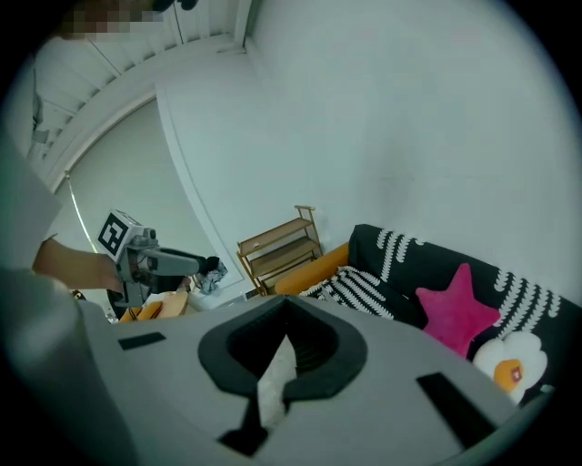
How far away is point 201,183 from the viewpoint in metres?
1.091

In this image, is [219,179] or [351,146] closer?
[351,146]

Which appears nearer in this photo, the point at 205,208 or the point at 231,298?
the point at 205,208

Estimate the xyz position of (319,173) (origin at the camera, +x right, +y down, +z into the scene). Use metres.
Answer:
(0.235, -0.462, 1.046)

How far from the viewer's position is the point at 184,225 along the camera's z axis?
3.943 ft

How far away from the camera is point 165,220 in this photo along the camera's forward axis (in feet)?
3.698

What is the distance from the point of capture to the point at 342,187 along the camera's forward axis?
88.6 centimetres

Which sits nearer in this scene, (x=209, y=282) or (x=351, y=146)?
(x=351, y=146)

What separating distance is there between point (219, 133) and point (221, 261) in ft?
4.264

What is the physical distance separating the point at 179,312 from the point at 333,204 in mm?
1608

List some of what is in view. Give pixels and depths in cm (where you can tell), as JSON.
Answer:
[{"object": "black-and-white striped blanket", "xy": [382, 272], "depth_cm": 69.1}, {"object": "pink star cushion", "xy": [459, 308]}, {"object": "egg-shaped cushion", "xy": [513, 369]}, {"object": "wooden shelf", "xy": [282, 245], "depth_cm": 144.7}]

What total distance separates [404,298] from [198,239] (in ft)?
5.689

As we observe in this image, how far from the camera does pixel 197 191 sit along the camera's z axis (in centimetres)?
109.8

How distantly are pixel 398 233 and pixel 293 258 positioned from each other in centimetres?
83.9

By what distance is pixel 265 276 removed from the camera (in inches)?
57.31

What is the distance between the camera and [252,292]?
4.892ft

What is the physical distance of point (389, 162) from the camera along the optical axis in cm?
52.0

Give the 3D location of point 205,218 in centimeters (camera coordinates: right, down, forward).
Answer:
(-79.7, -11.2, 117.7)
